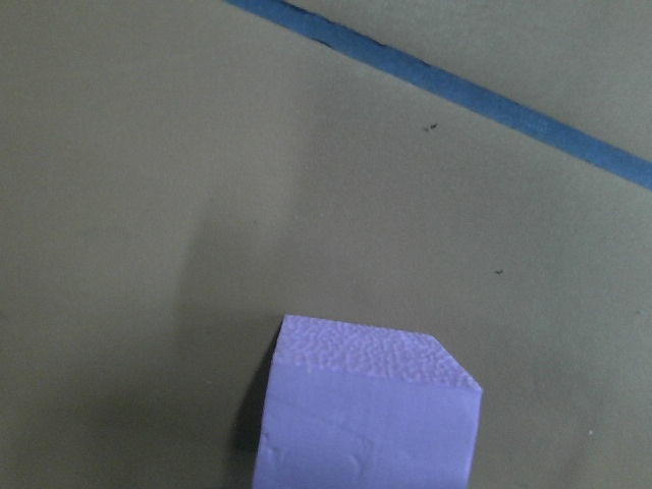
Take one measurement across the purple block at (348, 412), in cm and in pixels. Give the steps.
Real size: about 6.0 cm
Endpoints: (266, 401), (476, 430)
Apparent size = sqrt((476 - 266)^2 + (430 - 401)^2) = 212 px
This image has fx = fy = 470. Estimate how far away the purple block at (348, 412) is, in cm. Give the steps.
Distance from the camera = focal length * real size / apparent size = 470 * 6.0 / 212 = 13.3 cm
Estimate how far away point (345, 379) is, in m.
0.131
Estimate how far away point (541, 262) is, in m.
0.193
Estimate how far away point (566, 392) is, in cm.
19.7
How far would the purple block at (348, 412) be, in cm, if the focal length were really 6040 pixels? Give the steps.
Distance from the camera = focal length * real size / apparent size = 6040 * 6.0 / 212 = 170.9 cm
